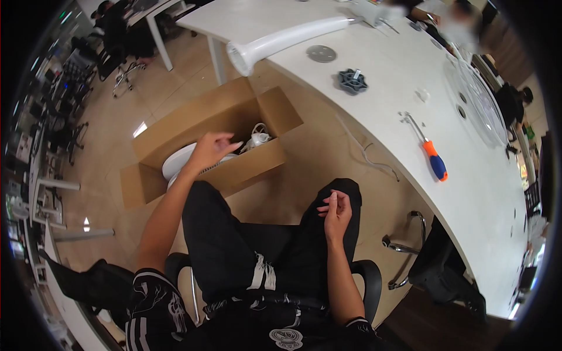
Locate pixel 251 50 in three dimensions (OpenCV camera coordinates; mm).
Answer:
(-63, -291, 335)

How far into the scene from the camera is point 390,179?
108.0cm

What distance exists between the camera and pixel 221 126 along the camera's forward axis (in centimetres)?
66.1

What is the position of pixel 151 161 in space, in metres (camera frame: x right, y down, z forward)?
(-0.578, -0.068, 0.671)

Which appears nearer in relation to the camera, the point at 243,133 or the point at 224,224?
the point at 224,224

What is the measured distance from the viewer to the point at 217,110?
624 millimetres

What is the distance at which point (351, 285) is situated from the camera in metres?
0.359

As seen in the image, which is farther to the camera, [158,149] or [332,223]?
[158,149]

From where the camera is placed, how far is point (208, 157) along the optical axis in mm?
393

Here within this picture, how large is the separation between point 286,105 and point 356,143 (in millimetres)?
696

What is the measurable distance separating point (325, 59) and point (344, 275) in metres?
0.558

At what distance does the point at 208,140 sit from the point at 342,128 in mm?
977

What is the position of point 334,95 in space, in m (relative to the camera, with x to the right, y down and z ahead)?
(0.125, -0.183, 0.364)

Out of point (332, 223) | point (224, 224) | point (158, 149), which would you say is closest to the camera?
point (332, 223)

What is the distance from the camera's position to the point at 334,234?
40.0 centimetres

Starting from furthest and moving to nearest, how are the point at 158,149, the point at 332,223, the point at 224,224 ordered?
the point at 158,149 > the point at 224,224 > the point at 332,223

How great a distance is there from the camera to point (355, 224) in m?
0.497

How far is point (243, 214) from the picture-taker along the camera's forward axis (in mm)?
1095

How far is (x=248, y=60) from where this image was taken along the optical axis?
344 millimetres

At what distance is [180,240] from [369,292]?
559mm

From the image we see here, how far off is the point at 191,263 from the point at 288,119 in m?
0.580

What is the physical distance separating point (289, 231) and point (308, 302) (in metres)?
0.241
